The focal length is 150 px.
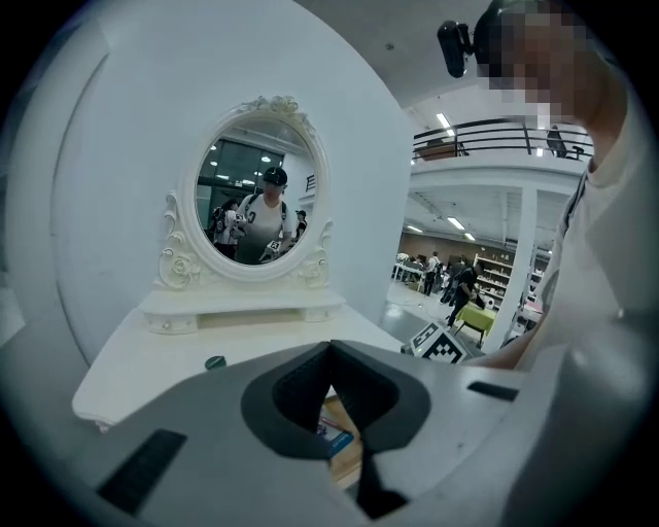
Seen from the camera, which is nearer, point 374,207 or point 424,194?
point 374,207

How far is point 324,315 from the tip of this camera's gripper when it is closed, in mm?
531

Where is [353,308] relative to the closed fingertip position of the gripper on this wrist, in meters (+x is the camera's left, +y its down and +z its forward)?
(-0.149, 0.209, 0.798)

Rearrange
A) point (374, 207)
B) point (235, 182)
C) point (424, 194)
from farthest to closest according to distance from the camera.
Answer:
point (424, 194)
point (374, 207)
point (235, 182)

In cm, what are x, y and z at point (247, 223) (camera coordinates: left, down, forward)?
(29.6, -15.2, 53.1)

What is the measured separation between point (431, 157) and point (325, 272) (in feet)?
11.35

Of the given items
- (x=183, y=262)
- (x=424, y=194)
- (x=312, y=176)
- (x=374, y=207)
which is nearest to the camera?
(x=183, y=262)

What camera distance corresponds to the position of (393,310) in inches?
115.24

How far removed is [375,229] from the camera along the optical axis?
85.1 cm

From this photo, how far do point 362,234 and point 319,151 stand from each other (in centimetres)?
44.8

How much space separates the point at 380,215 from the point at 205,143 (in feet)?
2.85

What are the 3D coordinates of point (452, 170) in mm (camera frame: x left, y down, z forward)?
(-2090, -1585, 1948)

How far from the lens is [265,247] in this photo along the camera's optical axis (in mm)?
580

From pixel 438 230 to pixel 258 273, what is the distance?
531.4 cm

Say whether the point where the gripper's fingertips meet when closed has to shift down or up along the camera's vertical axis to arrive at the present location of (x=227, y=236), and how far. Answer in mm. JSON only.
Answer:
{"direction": "up", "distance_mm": 156}

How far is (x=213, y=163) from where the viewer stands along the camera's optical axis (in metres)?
0.40

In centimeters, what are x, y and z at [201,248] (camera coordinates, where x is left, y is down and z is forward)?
(41.0, -5.3, 42.4)

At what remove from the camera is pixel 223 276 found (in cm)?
49.0

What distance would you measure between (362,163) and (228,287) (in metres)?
0.82

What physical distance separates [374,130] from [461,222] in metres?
4.72

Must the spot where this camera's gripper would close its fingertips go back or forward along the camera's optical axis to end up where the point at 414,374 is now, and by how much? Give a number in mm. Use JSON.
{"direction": "back", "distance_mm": 60}

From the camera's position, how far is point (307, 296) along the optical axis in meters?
0.63

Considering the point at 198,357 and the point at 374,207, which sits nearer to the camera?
the point at 198,357

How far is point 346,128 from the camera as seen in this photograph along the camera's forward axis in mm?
580

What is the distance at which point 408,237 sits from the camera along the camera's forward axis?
4.92m

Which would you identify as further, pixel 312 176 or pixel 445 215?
pixel 445 215

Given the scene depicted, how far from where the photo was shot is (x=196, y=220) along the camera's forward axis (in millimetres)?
405
